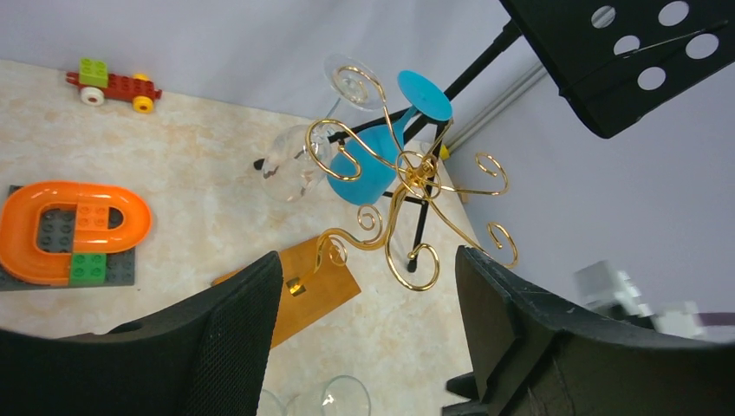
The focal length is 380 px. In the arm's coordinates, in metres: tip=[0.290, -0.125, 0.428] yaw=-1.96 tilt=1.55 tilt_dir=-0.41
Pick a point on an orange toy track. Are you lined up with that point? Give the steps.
Orange toy track: pixel (36, 266)
Going straight down, the gripper lands: below the image
Error right in the image ~ -0.179 m
Error up in the image ~ 0.123 m
Image right, in the arm's axes = (cos(yaw), sin(yaw)) = (cos(-1.96), sin(-1.96)) = (-0.379, -0.925)
Image up, in the arm's axes = (-sin(yaw), cos(yaw)) = (0.925, -0.379)
Move = error right * image right + error up * image up = -0.179 * (-0.379, -0.925) + 0.123 * (0.925, -0.379) = (0.182, 0.119) m
New position = tip + move = (0.290, -0.125) + (0.182, 0.119) = (0.472, -0.006) m
Distance to move = sqrt(0.182**2 + 0.119**2) = 0.217 m
Lined up (within 0.02 m)? 0.217 >= 0.02, so no
